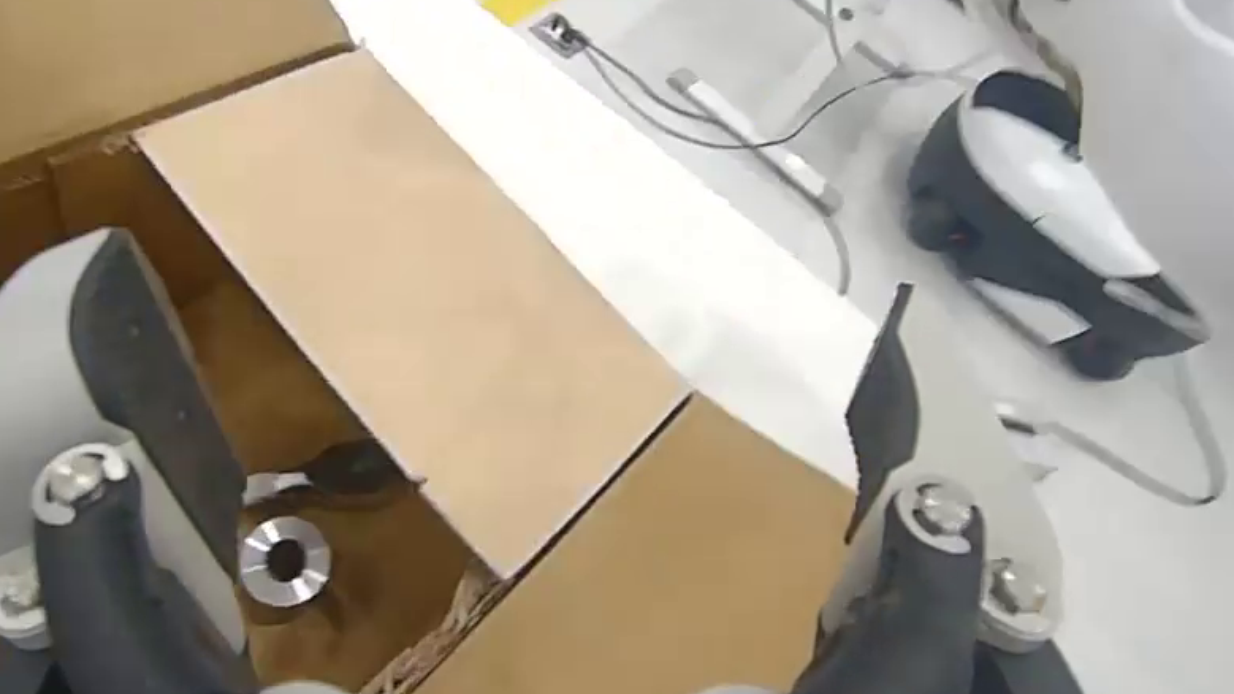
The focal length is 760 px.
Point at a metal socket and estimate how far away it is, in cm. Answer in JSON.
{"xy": [279, 556], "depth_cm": 33.4}
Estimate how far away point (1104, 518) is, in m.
1.509
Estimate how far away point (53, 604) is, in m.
0.066
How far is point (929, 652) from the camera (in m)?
0.069
